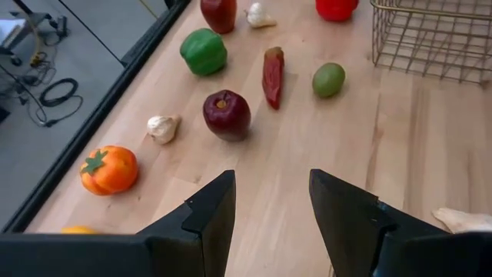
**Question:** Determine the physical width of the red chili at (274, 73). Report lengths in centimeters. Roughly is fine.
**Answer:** 3 centimeters or so.

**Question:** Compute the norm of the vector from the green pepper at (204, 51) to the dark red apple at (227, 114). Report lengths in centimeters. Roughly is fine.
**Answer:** Around 17 centimeters, point to point.

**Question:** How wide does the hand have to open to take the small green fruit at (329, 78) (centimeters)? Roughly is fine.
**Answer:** Something like 5 centimeters.

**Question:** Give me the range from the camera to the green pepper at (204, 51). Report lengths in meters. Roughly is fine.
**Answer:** 0.46 meters or so.

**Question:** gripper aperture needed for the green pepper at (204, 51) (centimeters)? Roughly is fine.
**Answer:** About 8 centimeters.

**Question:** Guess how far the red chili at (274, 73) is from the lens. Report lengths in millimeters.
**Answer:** Depth: 436 millimeters.

